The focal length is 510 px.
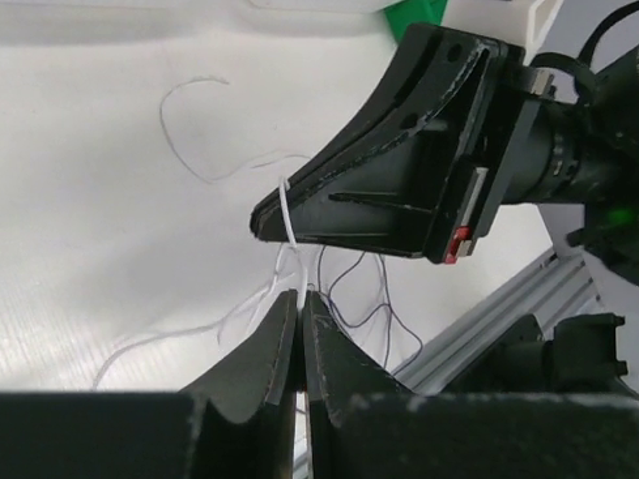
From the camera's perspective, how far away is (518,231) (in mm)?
711

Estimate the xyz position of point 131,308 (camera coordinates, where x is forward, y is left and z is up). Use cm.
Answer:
(35.6, 13.2, -4.9)

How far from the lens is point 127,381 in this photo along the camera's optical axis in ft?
1.122

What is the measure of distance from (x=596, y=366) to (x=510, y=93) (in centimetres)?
37.8

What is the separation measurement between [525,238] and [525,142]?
1.742 feet

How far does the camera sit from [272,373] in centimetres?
8.6

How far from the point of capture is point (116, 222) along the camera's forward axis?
0.365 meters

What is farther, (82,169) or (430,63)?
(82,169)

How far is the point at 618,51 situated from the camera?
2.305 feet

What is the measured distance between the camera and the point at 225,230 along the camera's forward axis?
0.420 m

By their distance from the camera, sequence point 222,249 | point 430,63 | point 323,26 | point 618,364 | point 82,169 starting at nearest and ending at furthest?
point 430,63 → point 82,169 → point 222,249 → point 618,364 → point 323,26

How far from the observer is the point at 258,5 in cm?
50.8

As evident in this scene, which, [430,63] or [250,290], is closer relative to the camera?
[430,63]

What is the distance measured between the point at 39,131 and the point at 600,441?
1.276 ft

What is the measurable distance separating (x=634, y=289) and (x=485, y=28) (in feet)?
2.300

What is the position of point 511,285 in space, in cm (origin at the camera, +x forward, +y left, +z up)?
(67.0, -24.9, -5.9)

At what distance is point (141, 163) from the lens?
388mm
